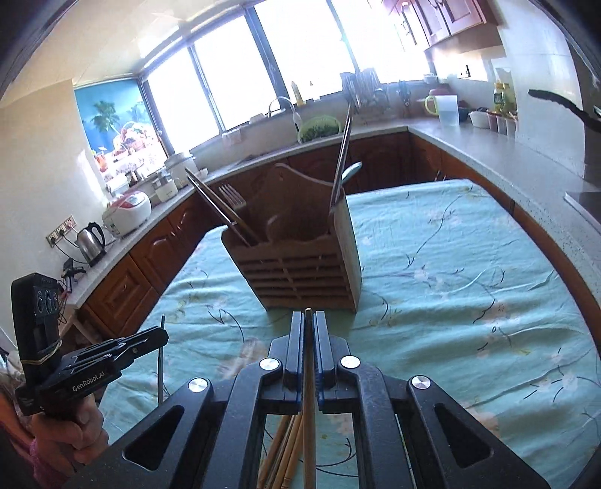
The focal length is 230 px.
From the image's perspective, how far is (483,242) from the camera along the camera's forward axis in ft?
0.89

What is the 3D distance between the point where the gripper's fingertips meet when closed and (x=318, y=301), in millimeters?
147

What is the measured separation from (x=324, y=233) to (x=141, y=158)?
2.04 metres

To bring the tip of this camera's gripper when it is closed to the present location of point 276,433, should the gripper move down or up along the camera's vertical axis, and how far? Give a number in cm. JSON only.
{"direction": "down", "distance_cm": 13.0}

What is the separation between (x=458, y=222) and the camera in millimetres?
330

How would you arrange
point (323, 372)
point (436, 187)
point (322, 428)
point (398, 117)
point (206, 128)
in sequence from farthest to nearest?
1. point (206, 128)
2. point (398, 117)
3. point (436, 187)
4. point (322, 428)
5. point (323, 372)

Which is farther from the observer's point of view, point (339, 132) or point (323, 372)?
point (339, 132)

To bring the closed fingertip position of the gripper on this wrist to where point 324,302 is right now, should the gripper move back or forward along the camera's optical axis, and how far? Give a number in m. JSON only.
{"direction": "forward", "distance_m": 0.144}

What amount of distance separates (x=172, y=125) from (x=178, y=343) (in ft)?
6.94

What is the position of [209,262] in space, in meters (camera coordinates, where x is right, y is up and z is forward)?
(-0.218, -0.011, 0.495)

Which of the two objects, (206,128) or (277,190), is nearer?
(277,190)

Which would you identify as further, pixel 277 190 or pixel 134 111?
pixel 134 111

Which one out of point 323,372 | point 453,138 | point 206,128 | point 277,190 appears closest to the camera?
point 323,372

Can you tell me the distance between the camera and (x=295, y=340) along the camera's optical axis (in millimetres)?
89

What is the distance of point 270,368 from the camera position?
0.07 meters

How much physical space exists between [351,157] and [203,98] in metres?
1.41

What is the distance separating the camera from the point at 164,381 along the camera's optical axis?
25.5cm

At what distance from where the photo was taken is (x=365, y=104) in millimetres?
1182

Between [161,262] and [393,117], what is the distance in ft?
5.30

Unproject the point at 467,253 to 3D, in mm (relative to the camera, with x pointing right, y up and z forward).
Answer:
(231, 6, 270)

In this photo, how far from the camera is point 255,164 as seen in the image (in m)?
1.20

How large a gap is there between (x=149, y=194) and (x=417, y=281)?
177.2 centimetres

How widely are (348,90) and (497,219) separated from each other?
1.32m

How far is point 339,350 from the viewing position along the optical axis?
8.5cm

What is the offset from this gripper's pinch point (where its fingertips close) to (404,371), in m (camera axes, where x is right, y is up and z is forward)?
(0.094, -0.072, 0.058)

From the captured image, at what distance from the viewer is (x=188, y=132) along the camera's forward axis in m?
1.65

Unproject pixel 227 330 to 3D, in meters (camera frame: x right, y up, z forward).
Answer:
(-0.112, -0.104, 0.309)
